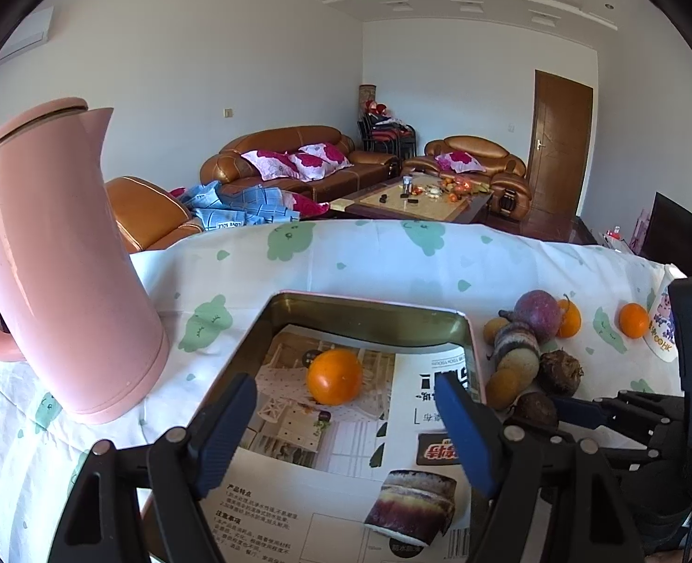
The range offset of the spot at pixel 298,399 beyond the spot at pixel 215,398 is 4.9cm.
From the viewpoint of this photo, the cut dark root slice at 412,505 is 9.5cm away.
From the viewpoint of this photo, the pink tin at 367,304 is 21.2cm away.
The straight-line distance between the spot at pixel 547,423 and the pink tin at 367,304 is 15.7cm.
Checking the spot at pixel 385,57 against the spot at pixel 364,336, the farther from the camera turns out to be the spot at pixel 385,57.
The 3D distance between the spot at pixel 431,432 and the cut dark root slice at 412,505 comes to 7.0cm.
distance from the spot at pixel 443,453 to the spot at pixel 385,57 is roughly 486.4cm
